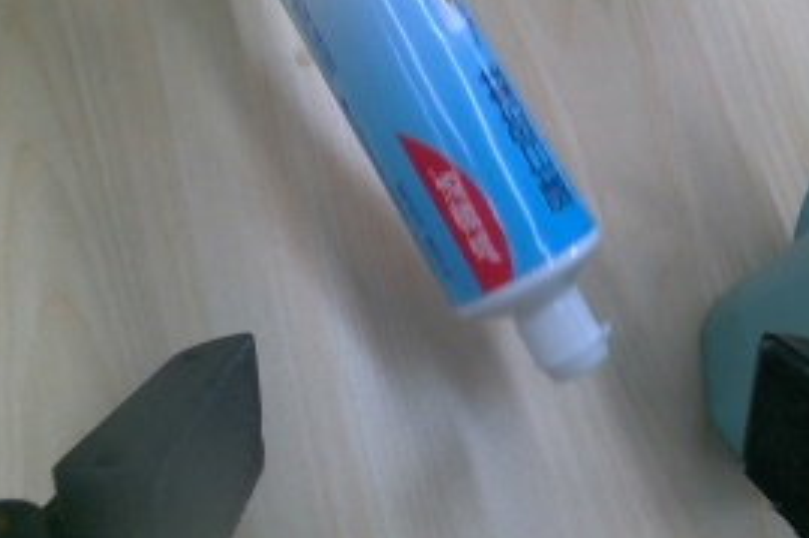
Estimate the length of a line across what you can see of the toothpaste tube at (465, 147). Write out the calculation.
Actual size ~ 3.2 cm
Edge pixels: (392, 192), (526, 111)
Size in the image = sqrt((526 - 392)**2 + (192 - 111)**2) = 157 px
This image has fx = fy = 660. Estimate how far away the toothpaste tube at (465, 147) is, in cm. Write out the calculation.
Depth = focal length * actual size / size in the image = 660 * 3.2 / 157 = 13.5 cm
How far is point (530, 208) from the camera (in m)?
0.13
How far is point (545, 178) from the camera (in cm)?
13.4
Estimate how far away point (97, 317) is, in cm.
16.9
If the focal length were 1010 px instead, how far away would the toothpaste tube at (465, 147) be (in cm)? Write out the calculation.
Depth = focal length * actual size / size in the image = 1010 * 3.2 / 157 = 20.6 cm
